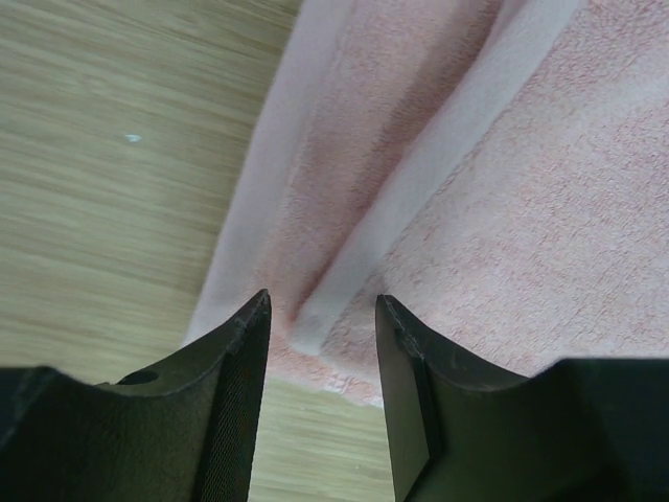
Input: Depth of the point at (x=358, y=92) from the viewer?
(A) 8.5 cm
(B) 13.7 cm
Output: (B)
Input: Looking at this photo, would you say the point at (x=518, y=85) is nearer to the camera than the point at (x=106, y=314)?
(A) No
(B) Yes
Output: (B)
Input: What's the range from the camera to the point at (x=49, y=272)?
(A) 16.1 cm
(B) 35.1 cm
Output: (A)
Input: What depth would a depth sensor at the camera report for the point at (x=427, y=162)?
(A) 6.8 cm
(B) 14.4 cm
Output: (B)
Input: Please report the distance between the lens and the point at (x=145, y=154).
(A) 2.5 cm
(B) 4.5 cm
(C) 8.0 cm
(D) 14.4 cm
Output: (D)
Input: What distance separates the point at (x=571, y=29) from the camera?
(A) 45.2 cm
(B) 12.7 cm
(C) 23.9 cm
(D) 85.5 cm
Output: (B)
